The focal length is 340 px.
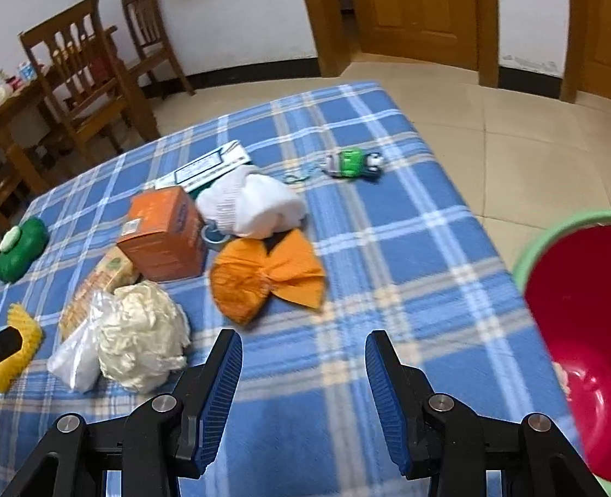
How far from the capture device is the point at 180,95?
220.7 centimetres

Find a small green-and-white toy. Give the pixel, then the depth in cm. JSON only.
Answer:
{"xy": [353, 164], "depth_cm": 24.7}

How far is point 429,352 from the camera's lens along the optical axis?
0.515ft

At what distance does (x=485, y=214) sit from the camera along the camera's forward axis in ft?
2.984

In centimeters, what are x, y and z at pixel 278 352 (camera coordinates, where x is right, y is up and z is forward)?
(-1.5, -5.6, 17.7)

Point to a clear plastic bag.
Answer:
(77, 358)

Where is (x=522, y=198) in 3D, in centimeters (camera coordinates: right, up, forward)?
(69.5, 16.2, 91.3)

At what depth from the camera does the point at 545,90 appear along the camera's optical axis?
4.088 feet

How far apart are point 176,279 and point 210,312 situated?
44 millimetres

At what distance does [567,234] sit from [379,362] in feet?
0.787

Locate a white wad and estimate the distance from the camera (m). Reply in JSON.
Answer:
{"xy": [254, 203], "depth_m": 0.195}

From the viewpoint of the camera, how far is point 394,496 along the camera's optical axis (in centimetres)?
11.5

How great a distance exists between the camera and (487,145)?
3.639 ft

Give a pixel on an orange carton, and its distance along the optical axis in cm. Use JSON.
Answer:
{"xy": [164, 233], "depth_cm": 19.3}

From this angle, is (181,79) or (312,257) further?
(181,79)

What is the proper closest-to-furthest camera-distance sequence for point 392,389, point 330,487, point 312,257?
point 392,389 → point 330,487 → point 312,257

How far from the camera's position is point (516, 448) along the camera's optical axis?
0.060 meters

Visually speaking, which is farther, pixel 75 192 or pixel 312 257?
pixel 75 192

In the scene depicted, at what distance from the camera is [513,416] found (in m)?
0.122

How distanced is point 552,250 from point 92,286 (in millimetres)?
369

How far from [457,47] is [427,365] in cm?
195.8
